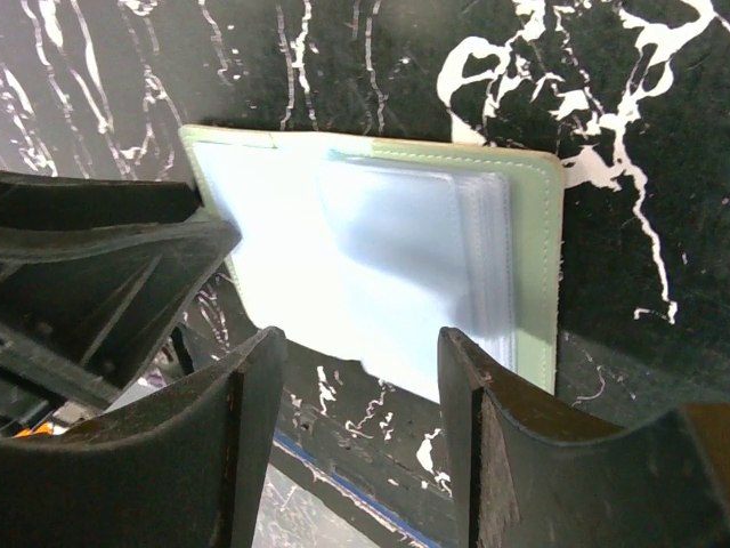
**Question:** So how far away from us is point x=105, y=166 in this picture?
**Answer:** 28.4 cm.

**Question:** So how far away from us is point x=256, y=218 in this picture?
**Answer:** 21.4 cm.

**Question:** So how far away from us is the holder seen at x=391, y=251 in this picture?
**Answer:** 16.7 cm.

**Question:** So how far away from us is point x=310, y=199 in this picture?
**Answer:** 18.7 cm.

